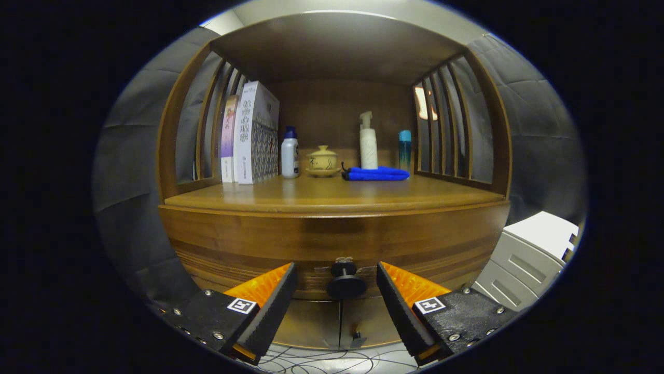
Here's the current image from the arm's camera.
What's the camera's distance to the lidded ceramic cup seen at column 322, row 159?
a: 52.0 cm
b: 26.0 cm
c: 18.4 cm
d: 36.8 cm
d
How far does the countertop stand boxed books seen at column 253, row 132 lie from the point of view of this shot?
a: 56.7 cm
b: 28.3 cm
b
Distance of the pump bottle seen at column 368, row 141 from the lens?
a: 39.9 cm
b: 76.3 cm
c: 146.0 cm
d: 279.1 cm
a
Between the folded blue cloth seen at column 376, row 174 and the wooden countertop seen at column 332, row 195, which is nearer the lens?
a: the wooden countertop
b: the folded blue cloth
a
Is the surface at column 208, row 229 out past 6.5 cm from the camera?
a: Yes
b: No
a
